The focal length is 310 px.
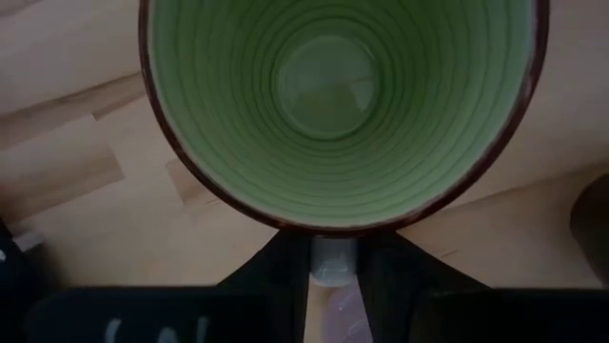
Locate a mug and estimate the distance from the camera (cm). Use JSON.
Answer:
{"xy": [339, 105], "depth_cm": 13.5}

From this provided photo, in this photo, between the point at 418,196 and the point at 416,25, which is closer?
the point at 418,196

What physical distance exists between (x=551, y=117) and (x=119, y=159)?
273 millimetres

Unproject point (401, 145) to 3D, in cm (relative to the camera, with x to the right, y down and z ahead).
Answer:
(2.9, -0.9, 9.5)

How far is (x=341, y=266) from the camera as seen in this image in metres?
0.10

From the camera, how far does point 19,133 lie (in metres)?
0.20

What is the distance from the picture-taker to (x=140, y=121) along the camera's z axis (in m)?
0.20

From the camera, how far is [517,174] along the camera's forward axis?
193 millimetres

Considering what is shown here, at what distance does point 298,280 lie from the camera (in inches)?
2.65

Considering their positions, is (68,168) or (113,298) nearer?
(113,298)

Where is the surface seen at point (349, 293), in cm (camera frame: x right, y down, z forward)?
(2.7, 7.4, 19.0)

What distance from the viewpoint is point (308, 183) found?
3.64 inches

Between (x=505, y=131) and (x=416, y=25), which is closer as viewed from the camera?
(x=505, y=131)

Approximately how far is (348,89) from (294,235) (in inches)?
3.00

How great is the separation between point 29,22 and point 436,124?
23.7 cm

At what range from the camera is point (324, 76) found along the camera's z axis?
0.440ft

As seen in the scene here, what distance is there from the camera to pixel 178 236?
0.704 feet

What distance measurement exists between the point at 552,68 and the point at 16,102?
1.081 ft
